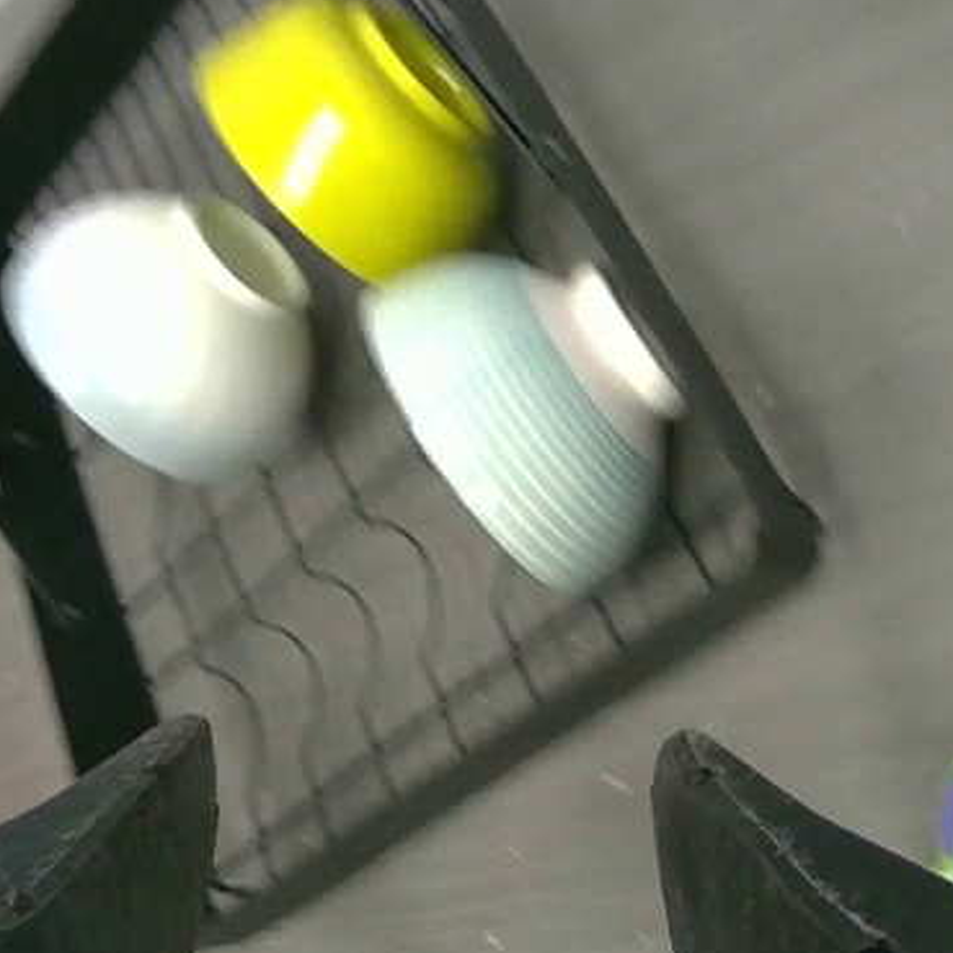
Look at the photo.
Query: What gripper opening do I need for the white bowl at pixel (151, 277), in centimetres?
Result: 11 centimetres
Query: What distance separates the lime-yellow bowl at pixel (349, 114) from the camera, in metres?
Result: 0.34 metres
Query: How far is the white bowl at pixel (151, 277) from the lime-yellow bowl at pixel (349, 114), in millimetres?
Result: 93 millimetres
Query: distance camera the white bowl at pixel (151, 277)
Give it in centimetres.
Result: 38 centimetres
